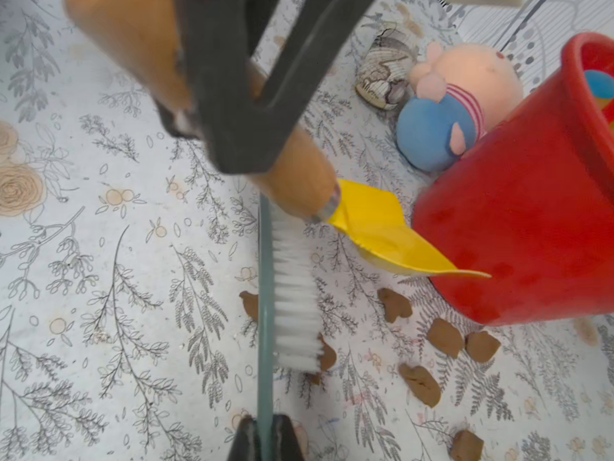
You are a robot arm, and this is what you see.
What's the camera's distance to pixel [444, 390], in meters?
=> about 0.321 meters
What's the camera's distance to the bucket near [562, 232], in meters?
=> about 0.259 meters
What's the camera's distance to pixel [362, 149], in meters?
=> about 0.404 meters
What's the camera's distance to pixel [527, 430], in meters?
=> about 0.349 meters
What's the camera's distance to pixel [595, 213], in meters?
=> about 0.241 meters
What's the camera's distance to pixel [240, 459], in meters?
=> about 0.073 meters
